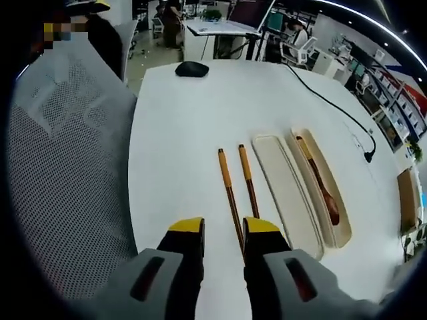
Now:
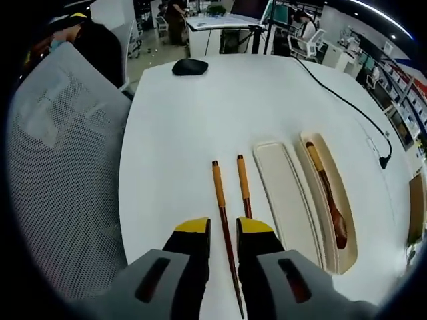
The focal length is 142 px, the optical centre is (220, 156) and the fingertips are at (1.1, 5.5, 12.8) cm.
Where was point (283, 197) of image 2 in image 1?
[280, 179]
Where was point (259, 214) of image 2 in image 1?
[260, 193]
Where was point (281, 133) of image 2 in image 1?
[275, 128]
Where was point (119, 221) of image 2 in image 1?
[127, 214]
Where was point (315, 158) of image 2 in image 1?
[304, 149]
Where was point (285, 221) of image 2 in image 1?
[283, 200]
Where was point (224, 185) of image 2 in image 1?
[229, 168]
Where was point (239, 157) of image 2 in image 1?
[241, 146]
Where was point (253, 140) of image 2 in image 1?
[252, 133]
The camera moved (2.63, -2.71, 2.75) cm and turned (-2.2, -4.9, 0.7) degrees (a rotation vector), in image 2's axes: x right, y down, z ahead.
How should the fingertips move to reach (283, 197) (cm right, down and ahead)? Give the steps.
Same point in image 1: (280, 179)
Lens distortion: small
Without the rotation = (280, 179) rotated by (2.2, 4.9, -0.7) degrees = (295, 173)
Parallax in y = 173 - 197 = -24 px
Pixels from centre = 173 - 156 = 17 px
Depth = (focal length * move down - pixels from centre * move ahead) / parallax = (142 * (-2.71) - 17 * 2.75) / (-24) = (-384.82 - 46.75) / (-24) = -431.57 / (-24) = 18.0 cm
Right of the camera ≈ 8.9 cm
Down from the camera ≈ 5.7 cm
From the fingertips = (right, down, depth) - fingertips = (8.9, 5.7, 18.0) - (1.1, 5.5, 12.8) = (7.8, 0.2, 5.2) cm
Between the fingers? no
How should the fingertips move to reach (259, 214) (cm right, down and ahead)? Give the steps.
Same point in image 1: (260, 193)
Lens distortion: too large to triangulate
Depth ≈ 16.4 cm
Right of the camera ≈ 4.9 cm
Down from the camera ≈ 7.3 cm
From the fingertips = (right, down, depth) - fingertips = (4.9, 7.3, 16.4) - (1.1, 5.5, 12.8) = (3.8, 1.8, 3.6) cm
Between the fingers? no
